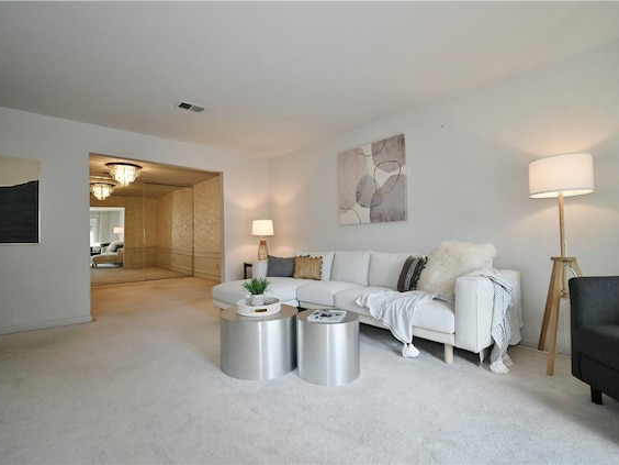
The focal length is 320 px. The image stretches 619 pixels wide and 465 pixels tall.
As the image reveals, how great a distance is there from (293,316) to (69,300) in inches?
122

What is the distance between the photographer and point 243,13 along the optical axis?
206 centimetres

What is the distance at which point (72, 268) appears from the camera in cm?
382

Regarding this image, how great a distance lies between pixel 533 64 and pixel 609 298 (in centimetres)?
205

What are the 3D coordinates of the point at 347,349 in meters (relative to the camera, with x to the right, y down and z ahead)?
(0.25, 0.79, 2.18)

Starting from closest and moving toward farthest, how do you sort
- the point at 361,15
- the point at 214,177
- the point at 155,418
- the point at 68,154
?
the point at 155,418 < the point at 361,15 < the point at 68,154 < the point at 214,177

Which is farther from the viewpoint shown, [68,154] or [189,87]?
[68,154]

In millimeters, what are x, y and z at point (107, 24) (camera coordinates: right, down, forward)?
(-1373, -1405, 2130)

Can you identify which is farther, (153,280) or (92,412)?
(153,280)

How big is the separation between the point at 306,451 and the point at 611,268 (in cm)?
270

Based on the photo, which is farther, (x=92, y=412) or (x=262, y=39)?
(x=262, y=39)

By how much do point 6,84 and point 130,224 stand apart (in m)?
4.44

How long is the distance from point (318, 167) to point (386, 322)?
285cm

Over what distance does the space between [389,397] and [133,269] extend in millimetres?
6747

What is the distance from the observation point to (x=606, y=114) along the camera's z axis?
258 cm

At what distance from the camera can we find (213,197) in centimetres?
704

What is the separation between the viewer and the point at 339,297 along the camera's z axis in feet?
10.5

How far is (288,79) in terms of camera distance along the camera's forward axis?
2.94 metres

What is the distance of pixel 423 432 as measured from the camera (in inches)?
63.4

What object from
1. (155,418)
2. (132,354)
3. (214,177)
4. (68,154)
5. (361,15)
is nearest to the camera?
(155,418)

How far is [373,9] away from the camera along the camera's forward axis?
2061mm

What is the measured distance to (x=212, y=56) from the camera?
100 inches

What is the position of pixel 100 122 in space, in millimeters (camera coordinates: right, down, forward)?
(-2605, -1367, 3912)
